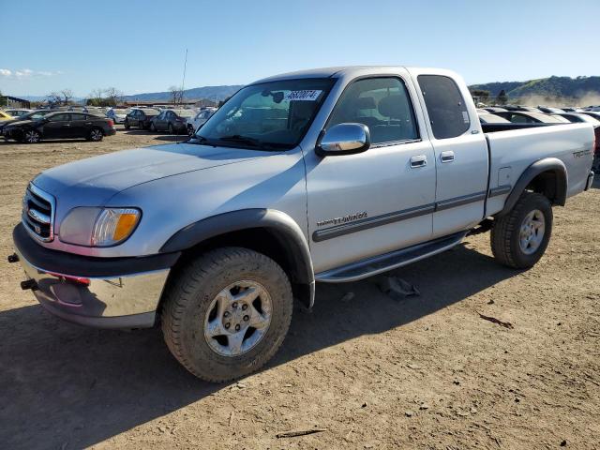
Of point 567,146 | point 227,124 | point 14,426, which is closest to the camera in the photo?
point 14,426

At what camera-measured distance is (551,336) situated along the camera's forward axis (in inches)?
145

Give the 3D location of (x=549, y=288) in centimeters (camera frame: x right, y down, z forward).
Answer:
(240, 61, 462)

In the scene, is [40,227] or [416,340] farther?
[416,340]

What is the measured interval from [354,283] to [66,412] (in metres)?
2.78

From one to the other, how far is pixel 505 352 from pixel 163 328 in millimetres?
2373

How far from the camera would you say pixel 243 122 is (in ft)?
12.7

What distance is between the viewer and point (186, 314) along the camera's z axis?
2727 mm

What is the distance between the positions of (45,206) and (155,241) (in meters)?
0.84

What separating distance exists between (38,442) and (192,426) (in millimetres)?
784

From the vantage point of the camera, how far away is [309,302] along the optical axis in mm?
3318

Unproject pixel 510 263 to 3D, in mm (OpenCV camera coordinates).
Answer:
(2174, 402, 4973)

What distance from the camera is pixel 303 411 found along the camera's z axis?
2.80m

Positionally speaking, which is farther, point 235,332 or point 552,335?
point 552,335

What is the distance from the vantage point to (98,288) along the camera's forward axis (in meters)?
2.54

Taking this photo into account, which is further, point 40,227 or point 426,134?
point 426,134

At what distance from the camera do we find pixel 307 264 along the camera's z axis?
3189mm

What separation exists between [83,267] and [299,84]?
2125 millimetres

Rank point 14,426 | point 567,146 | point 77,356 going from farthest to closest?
point 567,146, point 77,356, point 14,426

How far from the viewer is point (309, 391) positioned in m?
2.99

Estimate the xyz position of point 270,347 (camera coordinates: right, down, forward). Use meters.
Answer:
(-0.20, 0.81, 3.18)

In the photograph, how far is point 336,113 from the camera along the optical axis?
3.45m

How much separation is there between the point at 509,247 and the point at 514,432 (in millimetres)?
2582
